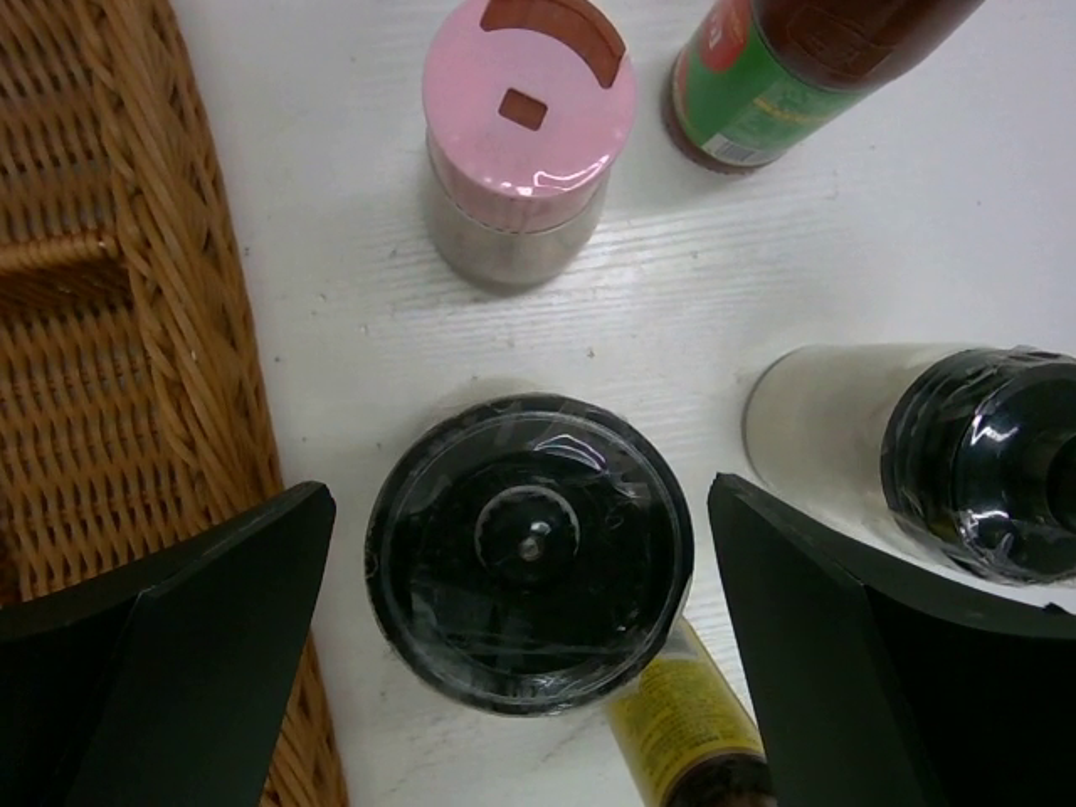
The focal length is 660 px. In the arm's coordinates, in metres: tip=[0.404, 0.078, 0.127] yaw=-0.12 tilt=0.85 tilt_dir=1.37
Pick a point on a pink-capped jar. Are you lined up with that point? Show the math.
Pink-capped jar: pixel (527, 133)
Going straight down, the gripper lands at: (518, 494)
Offset right in the picture ~ 0.004 m
Offset up in the picture ~ 0.079 m
Picture right, in the arm's axes = (cos(yaw), sin(yaw)) = (cos(-0.12), sin(-0.12)) = (0.993, -0.120)
Picture up, in the arm's axes = (-sin(yaw), cos(yaw)) = (0.120, 0.993)
Move = offset right * picture right + offset up * picture up = 0.004 * (0.993, -0.120) + 0.079 * (0.120, 0.993) = (0.013, 0.078) m
Target = tip + move = (0.404, 0.078) + (0.013, 0.078) = (0.417, 0.156) m
Distance to move = sqrt(0.013**2 + 0.078**2) = 0.079 m
Lined up (within 0.02 m)? 0.079 >= 0.02, so no
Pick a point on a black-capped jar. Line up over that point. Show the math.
Black-capped jar: pixel (528, 436)
Going straight down, the gripper lands at: (518, 494)
Offset right in the picture ~ 0.001 m
Offset up in the picture ~ 0.015 m
Picture right, in the arm's axes = (cos(yaw), sin(yaw)) = (cos(-0.12), sin(-0.12)) = (0.993, -0.120)
Picture up, in the arm's axes = (-sin(yaw), cos(yaw)) = (0.120, 0.993)
Move = offset right * picture right + offset up * picture up = 0.001 * (0.993, -0.120) + 0.015 * (0.120, 0.993) = (0.003, 0.015) m
Target = tip + move = (0.404, 0.078) + (0.003, 0.015) = (0.407, 0.093) m
Distance to move = sqrt(0.003**2 + 0.015**2) = 0.015 m
Lined up already (within 0.02 m)? 0.015 < 0.02, so yes
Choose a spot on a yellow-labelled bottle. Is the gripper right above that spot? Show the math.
Yellow-labelled bottle: pixel (681, 725)
Going straight down, the gripper lands at: (518, 494)
Offset right in the picture ~ 0.045 m
Offset up in the picture ~ -0.069 m
Picture right, in the arm's axes = (cos(yaw), sin(yaw)) = (cos(-0.12), sin(-0.12)) = (0.993, -0.120)
Picture up, in the arm's axes = (-sin(yaw), cos(yaw)) = (0.120, 0.993)
Move = offset right * picture right + offset up * picture up = 0.045 * (0.993, -0.120) + (-0.069) * (0.120, 0.993) = (0.036, -0.074) m
Target = tip + move = (0.404, 0.078) + (0.036, -0.074) = (0.440, 0.004) m
Distance to move = sqrt(0.036**2 + (-0.074)**2) = 0.082 m
Lined up (within 0.02 m)? 0.082 >= 0.02, so no
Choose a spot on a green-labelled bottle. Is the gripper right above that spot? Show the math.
Green-labelled bottle: pixel (765, 76)
Going straight down, the gripper lands at: (518, 494)
Offset right in the picture ~ 0.072 m
Offset up in the picture ~ 0.108 m
Picture right, in the arm's axes = (cos(yaw), sin(yaw)) = (cos(-0.12), sin(-0.12)) = (0.993, -0.120)
Picture up, in the arm's axes = (-sin(yaw), cos(yaw)) = (0.120, 0.993)
Move = offset right * picture right + offset up * picture up = 0.072 * (0.993, -0.120) + 0.108 * (0.120, 0.993) = (0.084, 0.099) m
Target = tip + move = (0.404, 0.078) + (0.084, 0.099) = (0.488, 0.177) m
Distance to move = sqrt(0.084**2 + 0.099**2) = 0.130 m
Lined up (within 0.02 m)? 0.130 >= 0.02, so no
